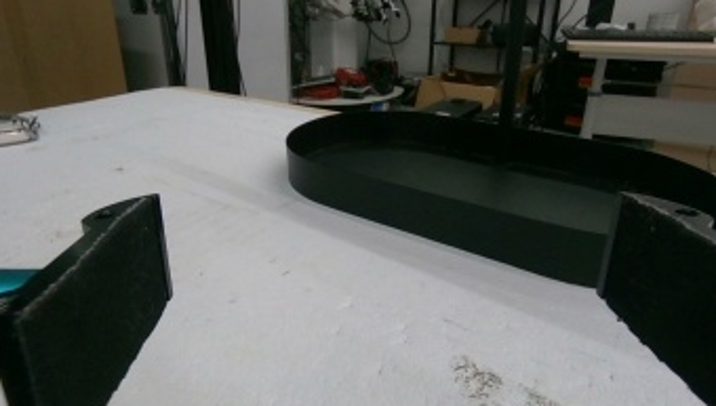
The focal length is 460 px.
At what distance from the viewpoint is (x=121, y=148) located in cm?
42.8

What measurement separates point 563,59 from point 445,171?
257.6 cm

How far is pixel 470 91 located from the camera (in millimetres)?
2681

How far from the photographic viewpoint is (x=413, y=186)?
0.345 meters

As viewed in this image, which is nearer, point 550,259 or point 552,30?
point 550,259

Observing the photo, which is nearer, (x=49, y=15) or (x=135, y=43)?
(x=49, y=15)

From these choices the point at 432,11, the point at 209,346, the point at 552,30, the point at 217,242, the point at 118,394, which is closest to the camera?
the point at 118,394

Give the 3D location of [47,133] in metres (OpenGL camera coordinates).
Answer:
(-0.339, 0.076, -0.478)

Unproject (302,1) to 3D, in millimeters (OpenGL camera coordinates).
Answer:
(-364, 1319, -2934)

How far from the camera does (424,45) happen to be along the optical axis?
3547 millimetres

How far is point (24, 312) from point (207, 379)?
13.4cm

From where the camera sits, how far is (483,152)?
393 millimetres

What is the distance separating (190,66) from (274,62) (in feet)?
2.672

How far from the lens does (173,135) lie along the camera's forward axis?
46.7 centimetres

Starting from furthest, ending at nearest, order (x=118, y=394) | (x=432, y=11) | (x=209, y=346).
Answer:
1. (x=432, y=11)
2. (x=209, y=346)
3. (x=118, y=394)

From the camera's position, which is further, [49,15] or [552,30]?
[552,30]

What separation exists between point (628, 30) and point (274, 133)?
141.7 centimetres

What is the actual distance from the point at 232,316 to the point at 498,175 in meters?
0.238

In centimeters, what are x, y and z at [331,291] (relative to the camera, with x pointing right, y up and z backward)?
(-1.3, -4.3, -22.6)

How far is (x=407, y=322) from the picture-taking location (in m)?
0.205

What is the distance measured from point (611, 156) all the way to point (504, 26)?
293.3 cm

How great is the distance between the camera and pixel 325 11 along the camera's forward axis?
294.3cm

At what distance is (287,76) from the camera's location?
2.780 metres
